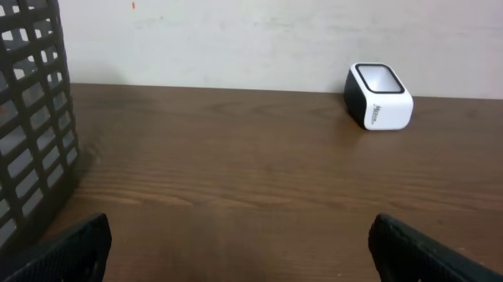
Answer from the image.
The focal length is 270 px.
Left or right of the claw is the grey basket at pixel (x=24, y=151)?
left
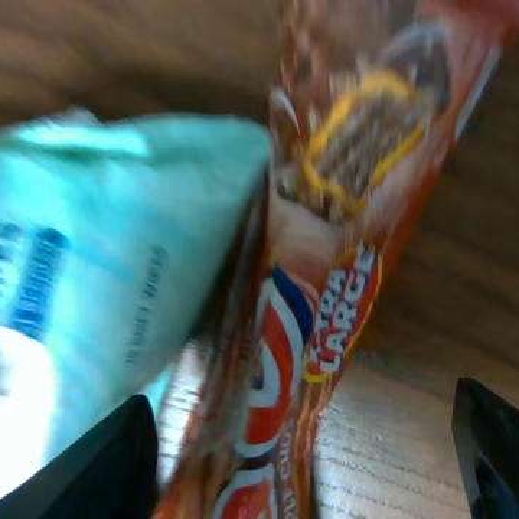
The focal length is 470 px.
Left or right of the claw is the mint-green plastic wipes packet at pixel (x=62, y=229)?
left
